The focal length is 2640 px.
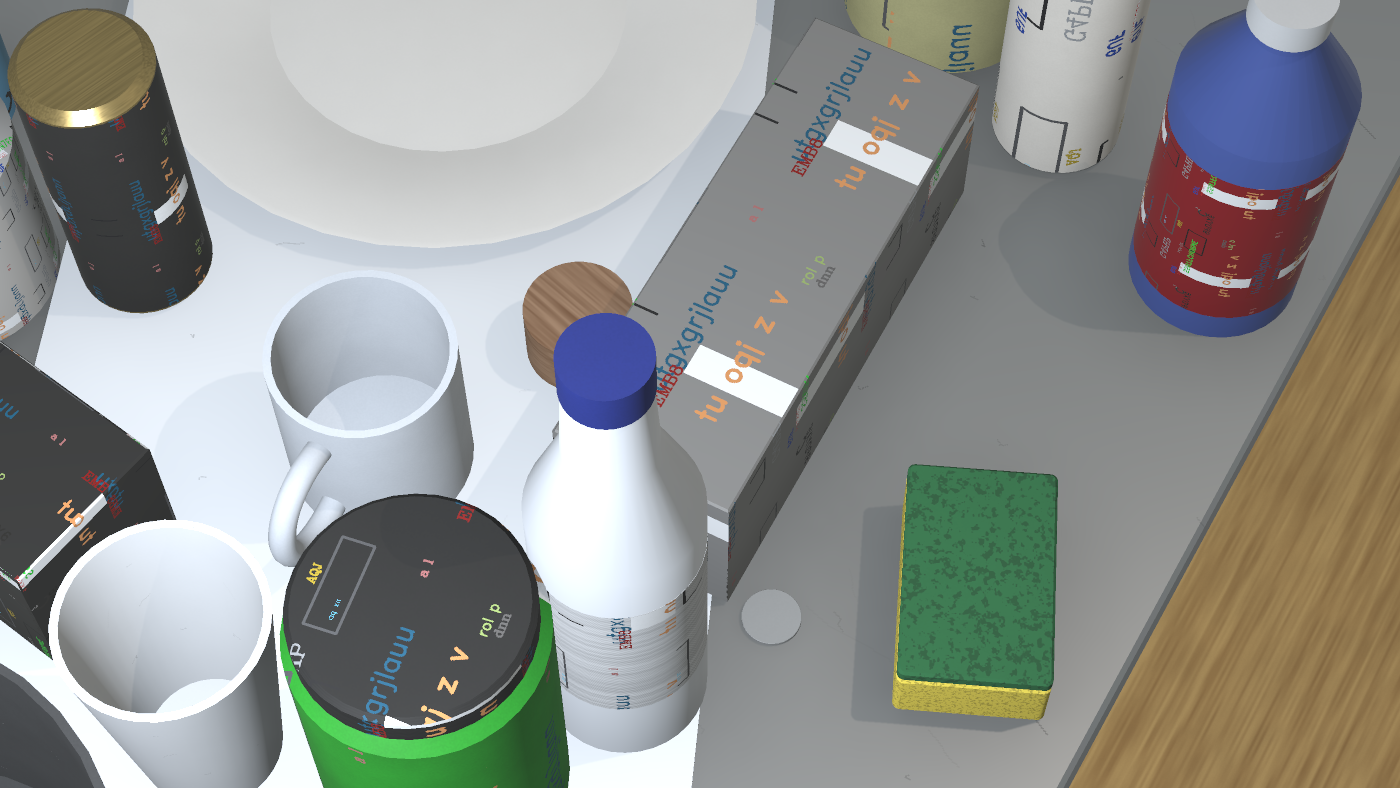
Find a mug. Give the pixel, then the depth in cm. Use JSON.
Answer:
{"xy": [358, 382], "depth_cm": 102.7}

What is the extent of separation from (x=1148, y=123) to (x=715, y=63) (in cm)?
18.1

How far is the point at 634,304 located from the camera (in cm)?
96.2

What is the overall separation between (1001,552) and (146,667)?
0.310 meters

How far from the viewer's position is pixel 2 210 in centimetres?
98.3

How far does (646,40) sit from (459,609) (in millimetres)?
359

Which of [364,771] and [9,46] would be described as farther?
[9,46]

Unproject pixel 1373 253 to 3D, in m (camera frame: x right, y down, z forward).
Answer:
(0.486, -0.101, 1.904)

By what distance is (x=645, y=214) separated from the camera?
107.1 cm

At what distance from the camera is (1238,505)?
180.3 cm

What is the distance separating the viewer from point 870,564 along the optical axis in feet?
3.260

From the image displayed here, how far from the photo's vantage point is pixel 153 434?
40.17 inches

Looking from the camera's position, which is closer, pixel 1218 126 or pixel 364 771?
pixel 364 771

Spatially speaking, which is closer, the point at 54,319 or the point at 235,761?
the point at 235,761

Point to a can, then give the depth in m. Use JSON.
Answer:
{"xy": [112, 158], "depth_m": 0.953}

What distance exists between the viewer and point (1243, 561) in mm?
1782

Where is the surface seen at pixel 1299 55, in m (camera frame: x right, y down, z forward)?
(0.209, -0.118, 0.918)

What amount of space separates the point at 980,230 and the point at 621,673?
0.906 feet

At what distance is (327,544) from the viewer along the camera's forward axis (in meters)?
0.834
